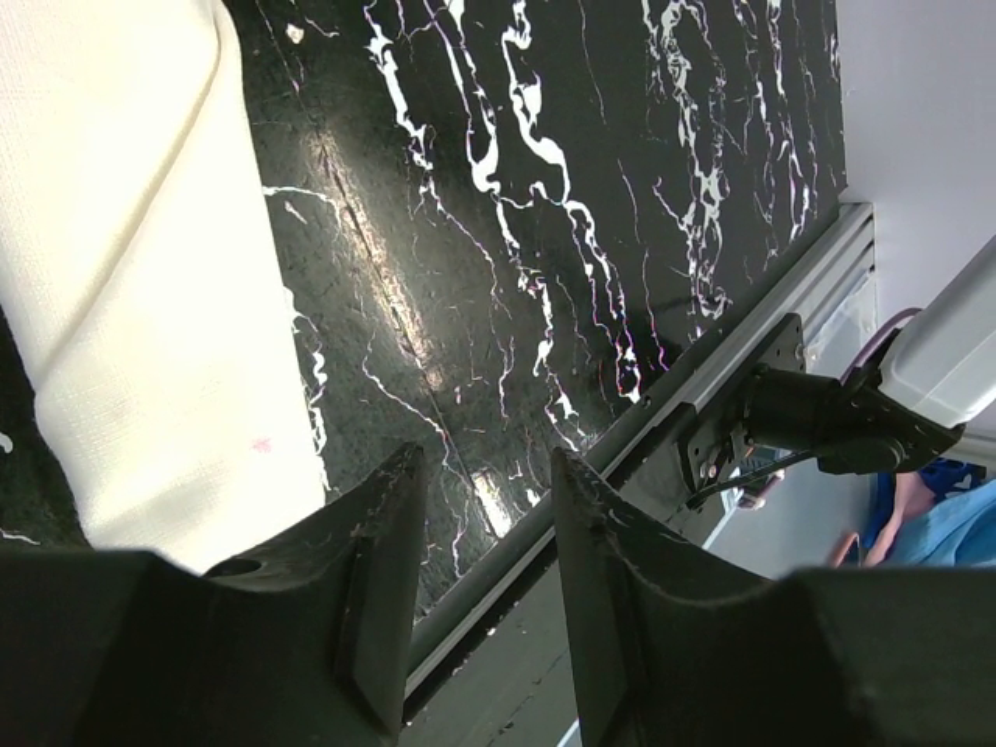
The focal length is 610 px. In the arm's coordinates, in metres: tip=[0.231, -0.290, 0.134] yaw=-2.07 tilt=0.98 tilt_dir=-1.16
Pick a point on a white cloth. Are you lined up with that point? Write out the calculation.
White cloth: at (143, 288)
Going straight down, the gripper lands at: (308, 399)
Gap right in the picture ≈ -0.054 m
Gap up in the picture ≈ 0.040 m
Picture right, in the arm's axes = (cos(yaw), sin(yaw)) = (cos(-2.07), sin(-2.07)) = (-0.479, -0.878)
Picture up, in the arm's axes = (-sin(yaw), cos(yaw)) = (0.878, -0.479)
Move = gap right · picture right + gap up · picture up = -0.054 · (-0.479, -0.878) + 0.040 · (0.878, -0.479) = (0.061, 0.028) m
Target = tip + move = (0.231, -0.290) + (0.061, 0.028) = (0.292, -0.262) m
Distance to move = √(0.061² + 0.028²) = 0.067 m
Lined up (within 0.02 m)? 0.067 ≥ 0.02, so no
